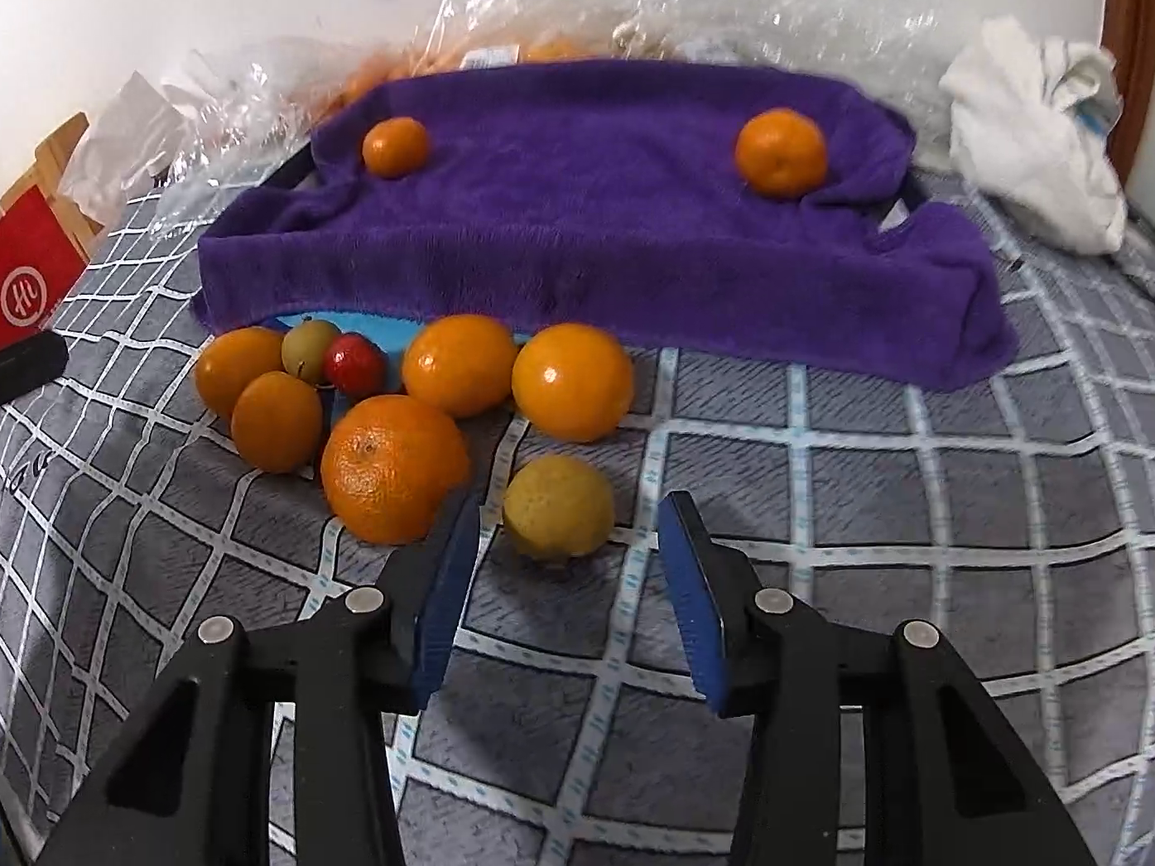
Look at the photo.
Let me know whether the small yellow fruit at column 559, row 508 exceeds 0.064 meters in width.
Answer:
No.
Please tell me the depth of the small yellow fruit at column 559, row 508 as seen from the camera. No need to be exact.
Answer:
4 inches.
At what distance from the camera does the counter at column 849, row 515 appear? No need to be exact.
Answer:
5 inches.
